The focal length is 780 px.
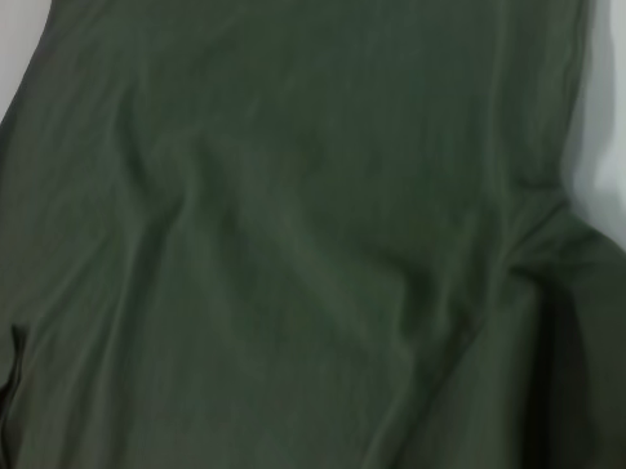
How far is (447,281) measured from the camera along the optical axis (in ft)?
0.899

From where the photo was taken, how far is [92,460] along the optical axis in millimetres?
366

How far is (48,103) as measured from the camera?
2.123 feet

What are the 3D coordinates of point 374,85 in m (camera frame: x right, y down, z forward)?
(0.029, -0.069, 0.362)

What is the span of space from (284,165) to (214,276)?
6.3 centimetres

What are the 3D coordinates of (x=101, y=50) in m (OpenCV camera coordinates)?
(-0.167, -0.146, 0.624)

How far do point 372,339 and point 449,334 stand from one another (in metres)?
0.033

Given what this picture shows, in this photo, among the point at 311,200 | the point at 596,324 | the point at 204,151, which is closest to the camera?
the point at 596,324

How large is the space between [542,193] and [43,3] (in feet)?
2.239

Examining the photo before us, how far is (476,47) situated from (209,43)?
22.6 cm

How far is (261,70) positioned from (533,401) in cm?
26.8

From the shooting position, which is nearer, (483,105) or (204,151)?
(483,105)

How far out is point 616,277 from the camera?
0.239 m

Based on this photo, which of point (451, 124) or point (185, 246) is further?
point (185, 246)

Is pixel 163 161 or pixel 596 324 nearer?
pixel 596 324

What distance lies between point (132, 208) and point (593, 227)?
0.936 feet

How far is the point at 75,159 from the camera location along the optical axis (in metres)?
0.556

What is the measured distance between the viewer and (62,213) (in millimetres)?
524

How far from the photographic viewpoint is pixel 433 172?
12.08 inches

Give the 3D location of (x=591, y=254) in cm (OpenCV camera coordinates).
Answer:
(8.8, 0.6, 24.7)

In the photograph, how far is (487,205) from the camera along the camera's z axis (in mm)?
279

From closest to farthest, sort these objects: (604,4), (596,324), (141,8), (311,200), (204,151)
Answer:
(596,324) → (604,4) → (311,200) → (204,151) → (141,8)

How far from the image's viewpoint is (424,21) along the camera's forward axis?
36.0 cm
